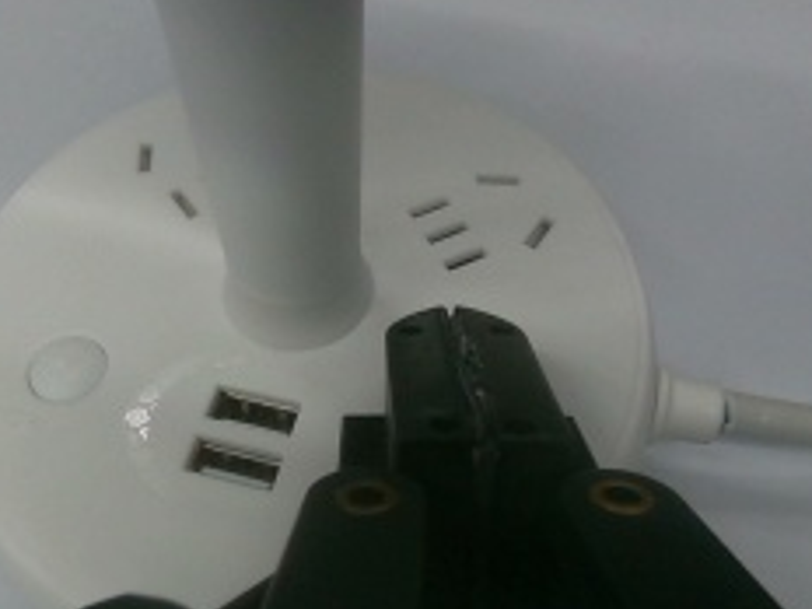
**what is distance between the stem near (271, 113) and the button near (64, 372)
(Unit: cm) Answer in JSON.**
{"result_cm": 6.5}

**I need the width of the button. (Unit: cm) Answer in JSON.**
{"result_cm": 1.2}

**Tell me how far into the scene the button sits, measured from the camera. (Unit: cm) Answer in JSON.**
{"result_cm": 11.9}

